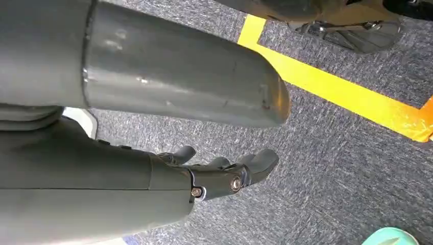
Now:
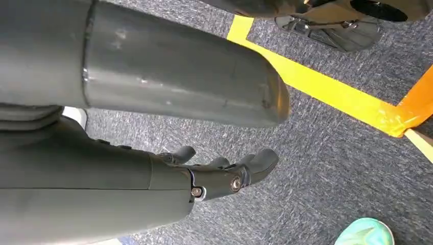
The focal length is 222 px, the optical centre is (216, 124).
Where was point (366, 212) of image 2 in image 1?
[389, 221]
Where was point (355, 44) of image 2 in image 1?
[373, 45]
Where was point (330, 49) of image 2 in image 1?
[346, 51]
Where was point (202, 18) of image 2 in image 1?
[212, 23]
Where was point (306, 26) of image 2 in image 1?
[321, 29]
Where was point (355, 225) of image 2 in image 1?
[377, 235]
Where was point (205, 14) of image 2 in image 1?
[215, 19]
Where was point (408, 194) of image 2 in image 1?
out of view
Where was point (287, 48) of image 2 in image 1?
[301, 51]
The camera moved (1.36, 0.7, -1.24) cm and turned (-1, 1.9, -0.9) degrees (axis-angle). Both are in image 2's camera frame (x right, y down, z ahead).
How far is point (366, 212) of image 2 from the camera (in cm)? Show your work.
Same point in image 1: (389, 221)
Lens distortion: small
Corrected for the turn = (389, 221) rotated by (1, -1.9, 0.9) degrees = (375, 217)
Parallax in x = 375 - 366 = 9 px, too small to triangulate
Depth ~ 55.4 cm
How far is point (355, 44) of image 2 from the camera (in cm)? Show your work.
Same point in image 1: (373, 45)
Lens distortion: small
Corrected for the turn = (373, 45) rotated by (1, -1.9, 0.9) degrees = (364, 45)
Parallax in x = 364 - 355 = 9 px, too small to triangulate
Depth ~ 49.5 cm
